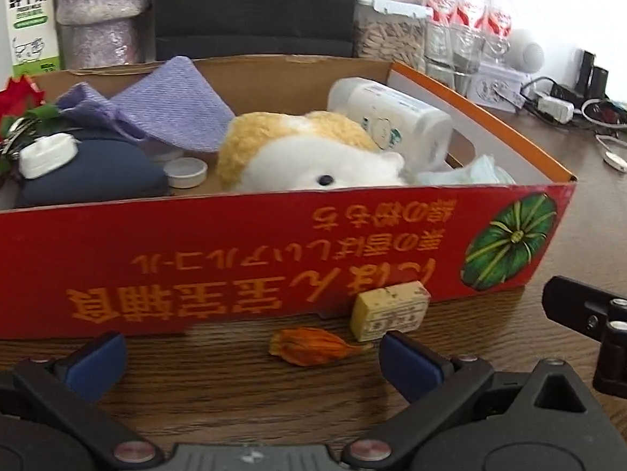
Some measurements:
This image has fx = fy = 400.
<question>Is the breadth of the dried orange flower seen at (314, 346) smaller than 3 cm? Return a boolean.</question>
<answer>true</answer>
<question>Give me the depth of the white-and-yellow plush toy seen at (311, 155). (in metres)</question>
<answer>I'd say 0.173 m.</answer>
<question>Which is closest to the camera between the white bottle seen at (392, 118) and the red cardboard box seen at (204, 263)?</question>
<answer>The red cardboard box, it seems.</answer>
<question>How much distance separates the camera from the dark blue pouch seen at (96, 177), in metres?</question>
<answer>0.161 m from the camera.</answer>
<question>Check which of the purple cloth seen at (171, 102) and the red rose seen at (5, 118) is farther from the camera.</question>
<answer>The purple cloth is deeper.</answer>
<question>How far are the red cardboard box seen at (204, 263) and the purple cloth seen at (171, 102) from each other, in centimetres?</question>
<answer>That's roughly 19.5 cm.</answer>
